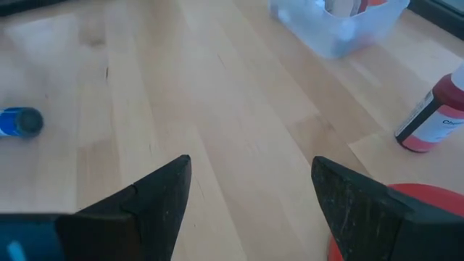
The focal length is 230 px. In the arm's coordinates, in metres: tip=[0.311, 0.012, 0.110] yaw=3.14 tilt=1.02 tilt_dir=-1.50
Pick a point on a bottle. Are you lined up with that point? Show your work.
Bottle: pixel (436, 118)
Where the gripper would land if lowered vertically: (260, 233)
Offset right in the picture ≈ 0.158 m
Offset up in the picture ≈ 0.076 m
Picture right, in the arm's axes = (cos(yaw), sin(yaw)) = (cos(3.14), sin(3.14)) = (-1.000, 0.002)
Picture up, in the arm's axes = (-sin(yaw), cos(yaw)) = (-0.002, -1.000)
Move = offset right × picture right + offset up × picture up = 0.158 × (-1.000, 0.002) + 0.076 × (-0.002, -1.000) = (-0.158, -0.076) m
Target = tip + move = (0.311, 0.012) + (-0.158, -0.076) = (0.153, -0.064) m
Distance to move = √((-0.158)² + (-0.076)²) = 0.175 m
Lined up (within 0.02 m)? 0.175 ≥ 0.02, so no
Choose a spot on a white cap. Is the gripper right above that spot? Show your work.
White cap: pixel (458, 75)
Where the gripper would land if lowered vertically: (260, 233)
Offset right in the picture ≈ 0.158 m
Offset up in the picture ≈ 0.087 m
Picture right, in the arm's axes = (cos(yaw), sin(yaw)) = (cos(3.14), sin(3.14)) = (-1.000, 0.002)
Picture up, in the arm's axes = (-sin(yaw), cos(yaw)) = (-0.002, -1.000)
Move = offset right × picture right + offset up × picture up = 0.158 × (-1.000, 0.002) + 0.087 × (-0.002, -1.000) = (-0.158, -0.087) m
Target = tip + move = (0.311, 0.012) + (-0.158, -0.087) = (0.153, -0.075) m
Distance to move = √((-0.158)² + (-0.087)²) = 0.180 m
Lined up (within 0.02 m)? 0.180 ≥ 0.02, so no
